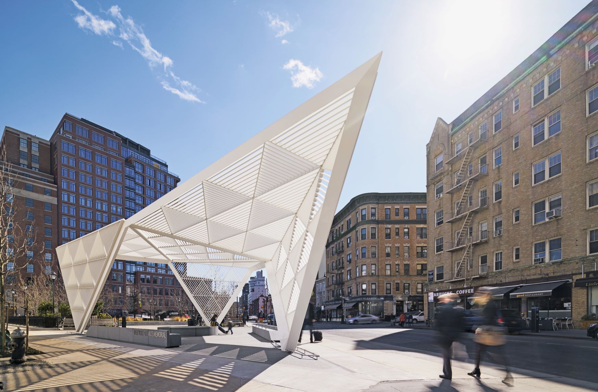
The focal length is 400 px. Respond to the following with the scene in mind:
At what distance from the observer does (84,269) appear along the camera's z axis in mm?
28312

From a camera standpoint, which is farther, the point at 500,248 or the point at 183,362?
the point at 500,248

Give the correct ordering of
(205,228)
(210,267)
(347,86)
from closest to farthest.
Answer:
(347,86), (205,228), (210,267)

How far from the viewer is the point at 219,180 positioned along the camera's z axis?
15.7 meters

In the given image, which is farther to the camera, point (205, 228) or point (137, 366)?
point (205, 228)

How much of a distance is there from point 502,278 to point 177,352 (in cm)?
2764

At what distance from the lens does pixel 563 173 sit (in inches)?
1072

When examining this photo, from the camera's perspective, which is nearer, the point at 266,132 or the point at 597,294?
the point at 266,132

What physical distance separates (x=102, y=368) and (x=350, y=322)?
42.4m

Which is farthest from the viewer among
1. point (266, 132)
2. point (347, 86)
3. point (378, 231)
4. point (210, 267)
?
point (378, 231)

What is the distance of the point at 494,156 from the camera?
35.9m

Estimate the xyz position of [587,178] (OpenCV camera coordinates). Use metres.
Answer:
(17.96, -1.08, 25.22)

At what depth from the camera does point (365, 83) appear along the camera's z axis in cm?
1001

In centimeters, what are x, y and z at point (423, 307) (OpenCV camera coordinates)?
(1961, 1755, 6391)

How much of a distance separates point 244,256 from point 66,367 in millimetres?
18767

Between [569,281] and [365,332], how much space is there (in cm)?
1426

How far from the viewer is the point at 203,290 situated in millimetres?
38094

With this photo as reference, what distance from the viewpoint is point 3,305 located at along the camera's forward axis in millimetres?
14797

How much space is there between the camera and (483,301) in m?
8.61

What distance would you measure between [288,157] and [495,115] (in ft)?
95.6

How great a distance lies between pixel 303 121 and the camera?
11500 mm

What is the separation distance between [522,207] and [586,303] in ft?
29.9

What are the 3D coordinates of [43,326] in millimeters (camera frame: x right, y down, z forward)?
(-21149, 10808, 33469)
